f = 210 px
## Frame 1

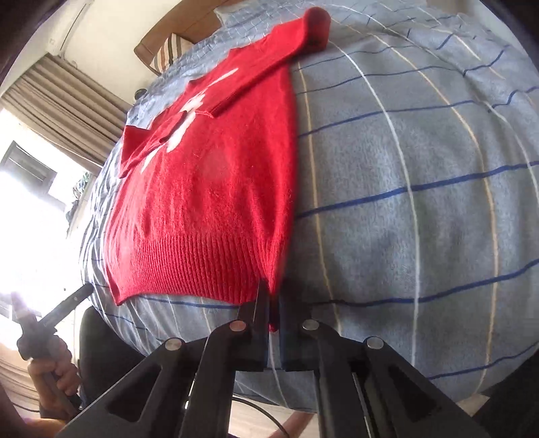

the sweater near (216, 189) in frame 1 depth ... 14.5 centimetres
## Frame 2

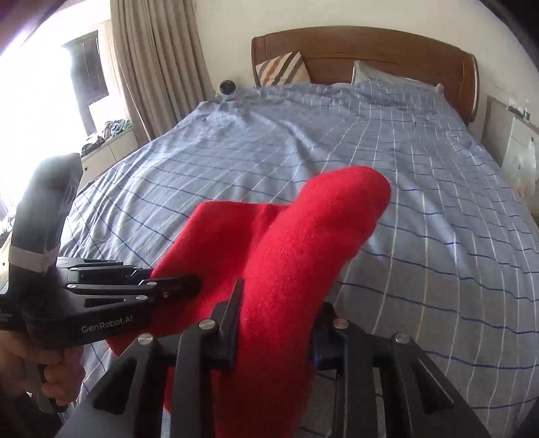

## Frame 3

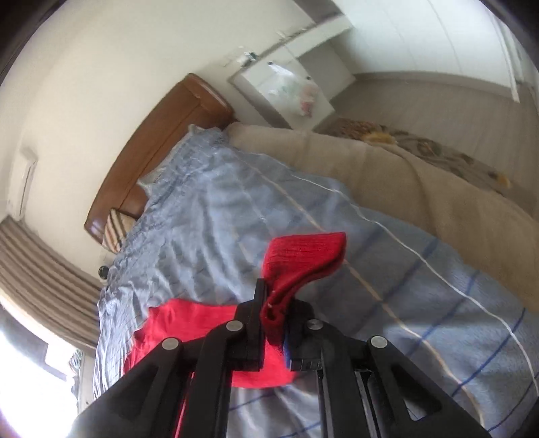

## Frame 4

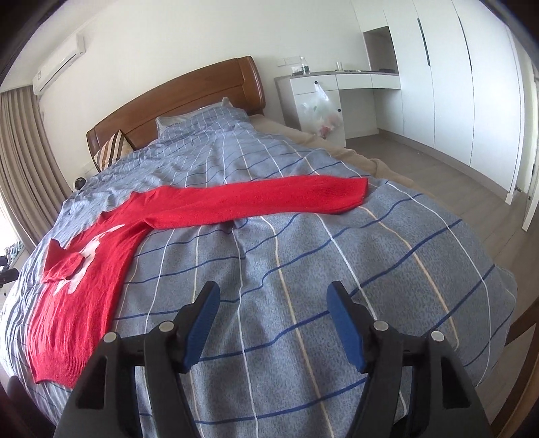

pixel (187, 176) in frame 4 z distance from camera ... 45.2 centimetres
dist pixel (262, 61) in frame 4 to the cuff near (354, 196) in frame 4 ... 204.2 centimetres
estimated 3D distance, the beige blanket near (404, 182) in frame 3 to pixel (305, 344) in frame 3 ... 26.5 centimetres
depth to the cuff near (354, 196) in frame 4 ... 21.2 centimetres
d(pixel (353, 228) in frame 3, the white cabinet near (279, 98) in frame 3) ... 136.1 centimetres
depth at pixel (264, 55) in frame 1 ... 21.0 centimetres
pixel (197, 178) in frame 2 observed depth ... 41.5 centimetres
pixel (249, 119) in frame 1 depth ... 15.5 centimetres
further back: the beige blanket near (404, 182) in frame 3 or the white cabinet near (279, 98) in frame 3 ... the white cabinet
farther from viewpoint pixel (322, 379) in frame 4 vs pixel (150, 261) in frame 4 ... pixel (150, 261) in frame 4
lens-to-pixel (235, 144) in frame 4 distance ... 51.6 centimetres
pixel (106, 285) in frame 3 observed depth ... 110.5 centimetres
